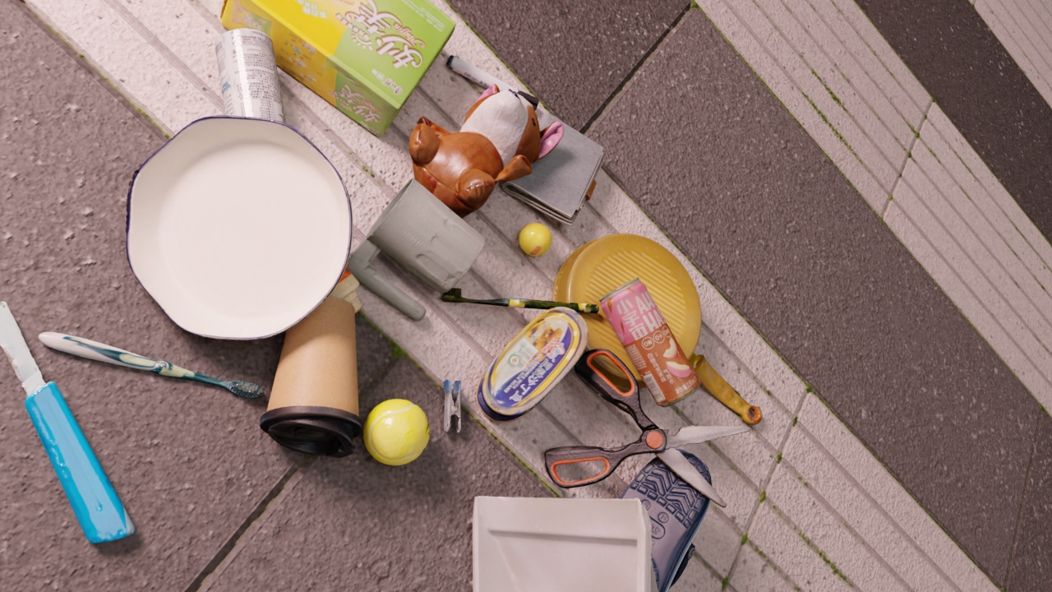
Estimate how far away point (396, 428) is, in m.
0.716
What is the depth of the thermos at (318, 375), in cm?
71.7
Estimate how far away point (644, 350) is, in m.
0.851
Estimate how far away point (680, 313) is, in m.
0.934
